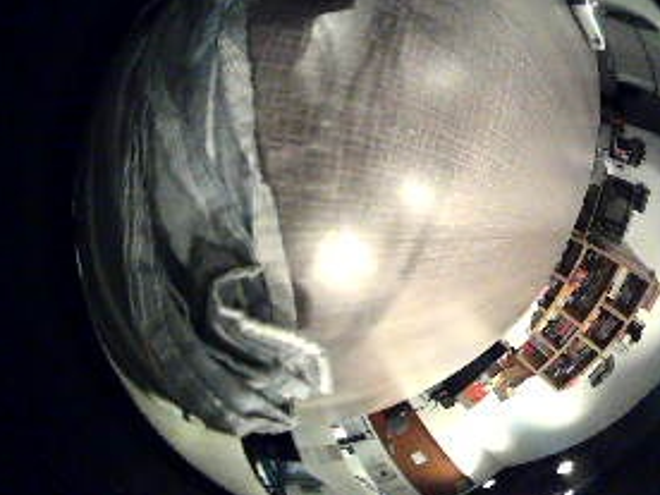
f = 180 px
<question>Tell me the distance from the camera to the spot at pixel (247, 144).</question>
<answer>~43 millimeters.</answer>
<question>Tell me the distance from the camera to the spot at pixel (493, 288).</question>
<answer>~119 millimeters.</answer>
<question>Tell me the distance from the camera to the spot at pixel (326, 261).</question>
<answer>~72 millimeters.</answer>
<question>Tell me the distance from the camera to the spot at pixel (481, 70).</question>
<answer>~32 millimeters.</answer>
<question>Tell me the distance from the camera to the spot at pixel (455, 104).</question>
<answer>~42 millimeters.</answer>
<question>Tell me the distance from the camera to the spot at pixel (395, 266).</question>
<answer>~79 millimeters.</answer>
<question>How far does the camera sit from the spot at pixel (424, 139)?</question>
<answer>~50 millimeters.</answer>
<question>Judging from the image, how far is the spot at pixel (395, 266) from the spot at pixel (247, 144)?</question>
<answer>~72 millimeters.</answer>
